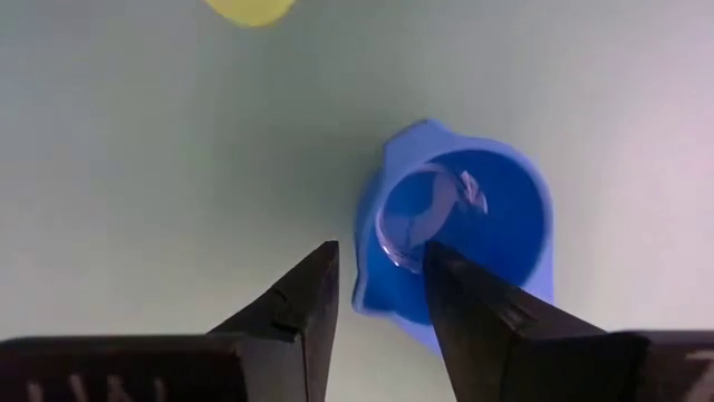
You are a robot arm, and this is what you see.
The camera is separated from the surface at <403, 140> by 12.1 centimeters.
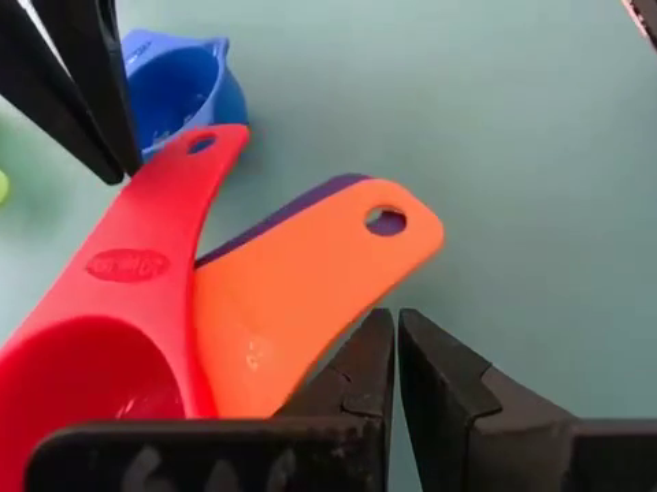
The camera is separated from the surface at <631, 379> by 11.0 centimeters.
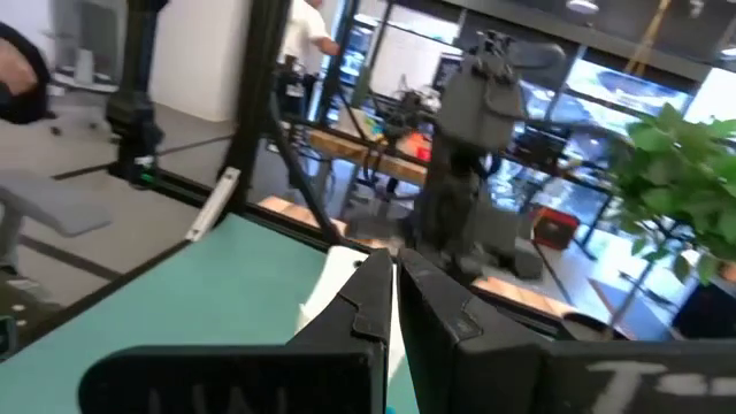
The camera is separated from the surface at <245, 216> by 77.6 centimeters.
